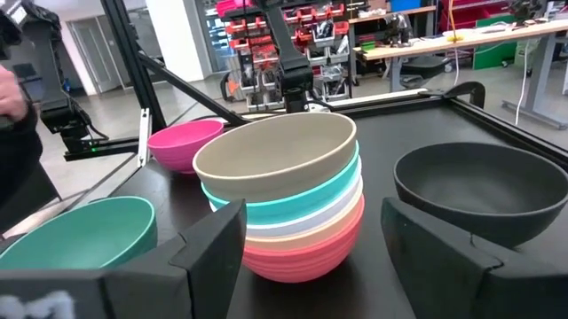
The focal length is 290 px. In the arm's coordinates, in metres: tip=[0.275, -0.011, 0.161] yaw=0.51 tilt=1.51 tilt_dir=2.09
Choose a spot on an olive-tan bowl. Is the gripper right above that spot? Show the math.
Olive-tan bowl: at (277, 154)
Where the gripper would land: below the image
Gap right in the image ~ -0.030 m
Gap up in the image ~ 0.219 m
Image right, in the arm's axes = (cos(yaw), sin(yaw)) = (cos(0.51), sin(0.51)) = (0.873, 0.488)
Image up, in the arm's axes = (-sin(yaw), cos(yaw)) = (-0.488, 0.873)
Move = gap right * image right + gap up * image up = -0.030 * (0.873, 0.488) + 0.219 * (-0.488, 0.873) = (-0.133, 0.177) m
Target = tip + move = (0.275, -0.011) + (-0.133, 0.177) = (0.142, 0.166) m
Distance to move = sqrt((-0.133)**2 + 0.177**2) = 0.221 m
Lined up (within 0.02 m)? 0.221 >= 0.02, so no
